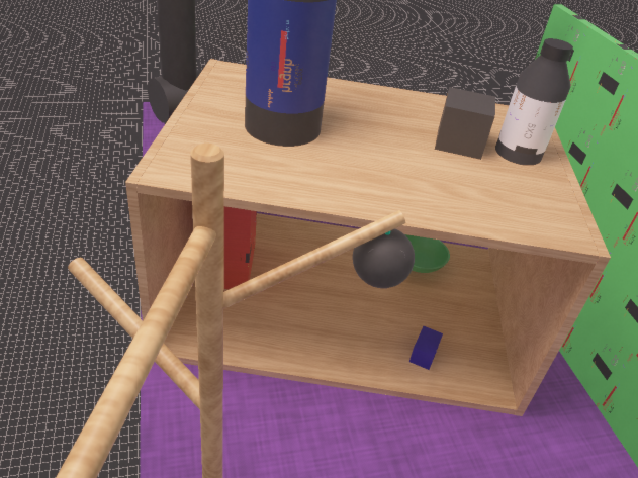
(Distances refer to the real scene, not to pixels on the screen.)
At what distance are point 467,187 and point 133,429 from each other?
131.3 cm

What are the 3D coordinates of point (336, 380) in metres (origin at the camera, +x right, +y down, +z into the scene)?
(0.021, 0.173, 0.712)

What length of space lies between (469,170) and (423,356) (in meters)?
0.242

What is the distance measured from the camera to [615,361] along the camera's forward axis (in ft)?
3.862

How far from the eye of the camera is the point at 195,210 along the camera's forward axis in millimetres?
295

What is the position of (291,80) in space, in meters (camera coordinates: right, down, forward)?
(-0.028, -0.161, 0.595)

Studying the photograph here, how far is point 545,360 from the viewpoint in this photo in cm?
64.5

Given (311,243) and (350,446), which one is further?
(311,243)

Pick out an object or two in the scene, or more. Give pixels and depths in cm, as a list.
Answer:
- block [426, 348]: 73.1 cm
- bowl [429, 254]: 91.3 cm
- bottle [536, 105]: 62.5 cm
- cube [465, 122]: 64.7 cm

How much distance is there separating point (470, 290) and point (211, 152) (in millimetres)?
660

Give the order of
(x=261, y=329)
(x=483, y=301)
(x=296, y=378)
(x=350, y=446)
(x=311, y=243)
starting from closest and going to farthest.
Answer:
(x=350, y=446) < (x=296, y=378) < (x=261, y=329) < (x=483, y=301) < (x=311, y=243)

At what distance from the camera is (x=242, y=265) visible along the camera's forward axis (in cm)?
78.4

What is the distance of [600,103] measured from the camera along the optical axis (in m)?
1.178

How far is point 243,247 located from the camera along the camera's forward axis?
2.508 ft

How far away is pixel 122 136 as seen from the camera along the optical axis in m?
2.755

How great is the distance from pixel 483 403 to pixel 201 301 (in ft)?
1.605

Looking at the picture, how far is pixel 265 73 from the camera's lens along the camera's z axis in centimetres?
59.6

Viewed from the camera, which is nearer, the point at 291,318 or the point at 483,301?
the point at 291,318
